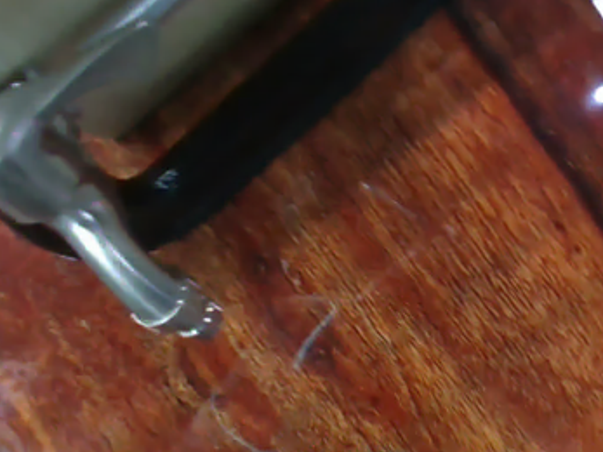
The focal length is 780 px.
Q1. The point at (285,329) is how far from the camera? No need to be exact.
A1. 41 cm

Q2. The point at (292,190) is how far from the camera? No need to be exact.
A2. 41 cm

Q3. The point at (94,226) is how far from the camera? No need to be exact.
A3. 26 cm

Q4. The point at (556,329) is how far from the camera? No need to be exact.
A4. 39 cm

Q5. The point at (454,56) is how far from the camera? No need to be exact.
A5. 40 cm

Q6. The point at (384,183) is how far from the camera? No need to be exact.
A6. 41 cm

